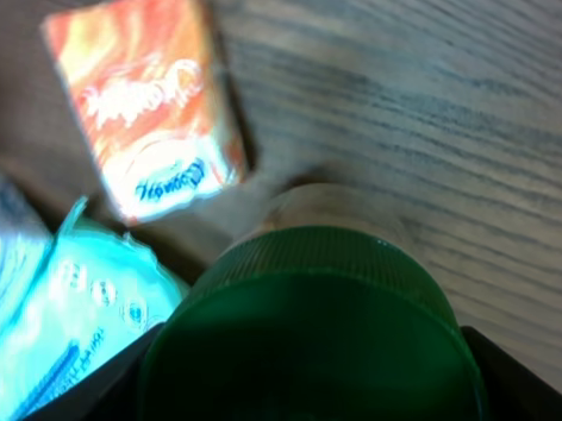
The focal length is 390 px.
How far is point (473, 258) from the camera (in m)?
0.174
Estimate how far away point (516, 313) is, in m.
0.179
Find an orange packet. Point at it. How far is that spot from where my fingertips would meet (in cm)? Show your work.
Where the fingertips would meet: pixel (323, 347), depth ≈ 9.5 cm
Orange packet: pixel (130, 44), depth ≈ 13.0 cm
Ahead = object depth − fingertip depth = 13.0 − 9.5 = 3.5 cm
Right of the fingertips ≈ -6.6 cm
Down from the fingertips ≈ -9.0 cm
Distance = √(ahead² + right² + down²) = √(3.5² + (-6.6)² + (-9.0)²) = 11.7 cm
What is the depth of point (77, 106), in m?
0.136
